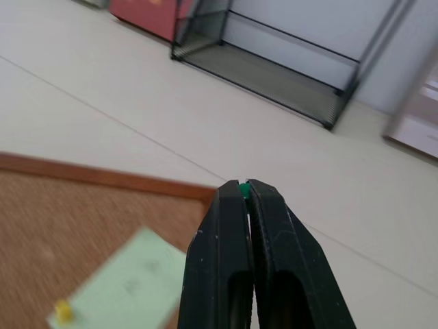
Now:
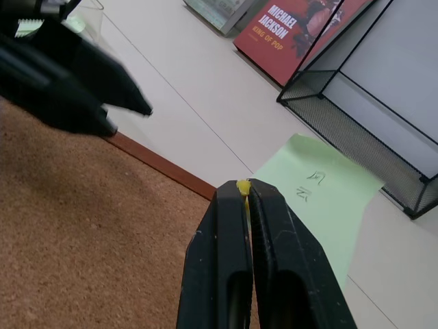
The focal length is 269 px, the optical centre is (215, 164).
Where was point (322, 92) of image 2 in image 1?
[222, 39]
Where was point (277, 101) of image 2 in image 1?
[171, 58]
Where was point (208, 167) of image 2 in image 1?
[87, 148]
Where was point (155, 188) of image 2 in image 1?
[5, 191]
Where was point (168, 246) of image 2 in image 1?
[27, 251]
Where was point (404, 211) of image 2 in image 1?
[322, 126]
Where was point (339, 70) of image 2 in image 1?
[230, 10]
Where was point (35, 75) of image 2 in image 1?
out of view
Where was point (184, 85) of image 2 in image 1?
[49, 69]
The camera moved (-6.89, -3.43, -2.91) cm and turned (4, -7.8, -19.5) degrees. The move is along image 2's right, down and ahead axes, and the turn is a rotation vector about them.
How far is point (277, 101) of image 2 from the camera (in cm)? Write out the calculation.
Same point in image 1: (171, 58)
Lens distortion: small
Without the rotation = (171, 58) rotated by (-4, 7.8, 19.5) degrees = (241, 77)
Disparity in x = 241 − 277 = -36 px
Pixels from centre = 241 − 215 = 26 px
Depth = (focal length × move right − pixels from centre × move ahead) / disparity = (269 × (-6.89) − 26 × (-2.91)) / (-36) = (-1853.41 − (-75.66)) / (-36) = -1777.75 / (-36) = 49.4 cm
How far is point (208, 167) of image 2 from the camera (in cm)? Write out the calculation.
Same point in image 1: (87, 148)
Lens distortion: small
Without the rotation = (87, 148) rotated by (-4, 7.8, 19.5) degrees = (138, 133)
Disparity in x = 138 − 208 = -70 px
Pixels from centre = 138 − 215 = -77 px
Depth = (focal length × move right − pixels from centre × move ahead) / disparity = (269 × (-6.89) − (-77) × (-2.91)) / (-70) = (-1853.41 − 224.07) / (-70) = -2077.48 / (-70) = 29.7 cm
